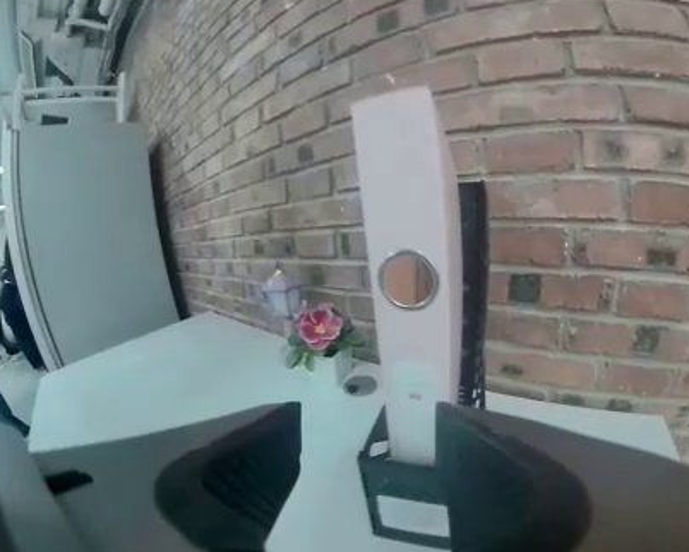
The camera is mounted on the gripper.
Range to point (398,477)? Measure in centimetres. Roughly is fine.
14 centimetres
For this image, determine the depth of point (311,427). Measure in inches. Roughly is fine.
13 inches
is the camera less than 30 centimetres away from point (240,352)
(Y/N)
N
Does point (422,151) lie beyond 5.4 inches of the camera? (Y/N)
N
